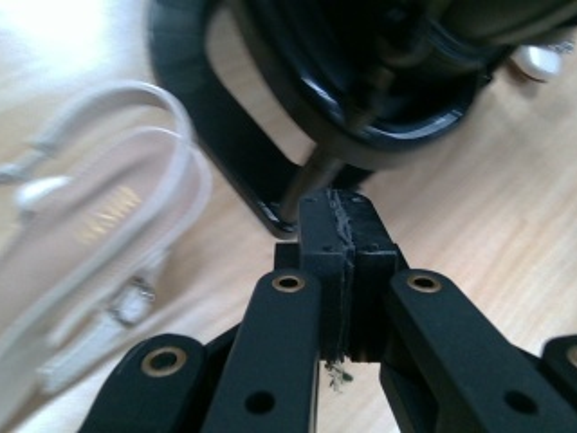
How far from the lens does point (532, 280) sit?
285mm

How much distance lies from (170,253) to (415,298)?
0.173m

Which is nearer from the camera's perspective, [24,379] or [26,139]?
[24,379]

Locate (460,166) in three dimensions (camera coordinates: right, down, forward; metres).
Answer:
(0.138, -0.040, 0.310)

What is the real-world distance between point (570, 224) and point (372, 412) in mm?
239

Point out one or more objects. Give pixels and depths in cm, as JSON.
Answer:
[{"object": "shoe rack", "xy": [226, 136], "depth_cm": 24.5}]

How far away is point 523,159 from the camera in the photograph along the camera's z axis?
33.6 cm

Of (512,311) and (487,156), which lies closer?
(512,311)

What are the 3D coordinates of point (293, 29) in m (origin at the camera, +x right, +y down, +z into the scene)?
(0.002, -0.066, 0.137)

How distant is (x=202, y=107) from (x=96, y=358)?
156 millimetres

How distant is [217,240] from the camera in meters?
0.229

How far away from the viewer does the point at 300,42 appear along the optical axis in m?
0.138

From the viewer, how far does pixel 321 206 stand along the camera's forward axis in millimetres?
112

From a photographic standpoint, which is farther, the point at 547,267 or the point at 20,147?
the point at 547,267

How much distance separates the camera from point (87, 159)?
226mm

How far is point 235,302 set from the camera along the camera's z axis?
0.218 meters

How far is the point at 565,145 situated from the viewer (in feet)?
1.185

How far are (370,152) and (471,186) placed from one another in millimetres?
184
